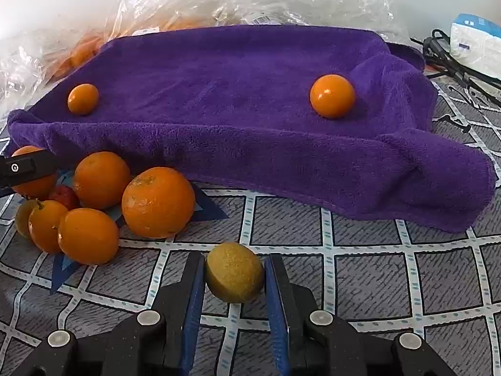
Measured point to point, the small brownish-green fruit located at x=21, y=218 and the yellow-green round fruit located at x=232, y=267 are 15.0 cm apart.
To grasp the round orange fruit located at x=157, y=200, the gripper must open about 3.9 cm.
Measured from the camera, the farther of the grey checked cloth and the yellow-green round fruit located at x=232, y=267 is the grey checked cloth.
